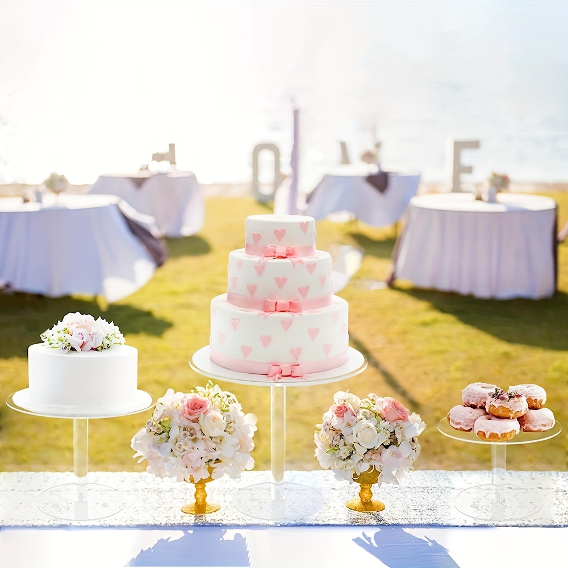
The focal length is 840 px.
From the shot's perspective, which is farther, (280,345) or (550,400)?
(550,400)

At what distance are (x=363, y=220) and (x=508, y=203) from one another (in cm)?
83

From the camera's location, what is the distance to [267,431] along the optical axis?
443cm

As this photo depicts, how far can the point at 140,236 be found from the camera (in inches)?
183

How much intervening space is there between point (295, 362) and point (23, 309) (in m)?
2.10

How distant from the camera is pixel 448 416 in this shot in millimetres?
3375

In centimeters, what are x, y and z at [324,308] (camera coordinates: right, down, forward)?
(15, 9, 315)

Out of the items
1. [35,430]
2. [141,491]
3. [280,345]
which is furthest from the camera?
[35,430]

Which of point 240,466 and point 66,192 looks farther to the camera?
point 66,192

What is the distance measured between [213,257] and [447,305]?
4.43ft

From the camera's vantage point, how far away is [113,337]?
3.27 m

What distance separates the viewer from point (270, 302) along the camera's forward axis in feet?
9.96

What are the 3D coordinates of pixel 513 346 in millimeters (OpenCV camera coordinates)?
(1281, 350, 4691)

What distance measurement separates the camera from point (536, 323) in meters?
4.71

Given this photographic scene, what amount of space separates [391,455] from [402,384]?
55.4 inches

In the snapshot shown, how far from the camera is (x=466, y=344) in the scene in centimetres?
469

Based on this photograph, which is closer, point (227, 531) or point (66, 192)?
point (227, 531)

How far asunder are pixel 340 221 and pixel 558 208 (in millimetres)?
1216

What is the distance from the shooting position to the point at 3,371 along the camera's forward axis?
4488 mm

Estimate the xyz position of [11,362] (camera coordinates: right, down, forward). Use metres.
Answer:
(-1.46, 0.42, 4.52)

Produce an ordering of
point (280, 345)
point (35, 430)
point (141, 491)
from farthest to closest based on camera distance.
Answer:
point (35, 430), point (141, 491), point (280, 345)

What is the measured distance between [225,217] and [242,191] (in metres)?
0.18

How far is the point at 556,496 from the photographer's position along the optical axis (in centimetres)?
362
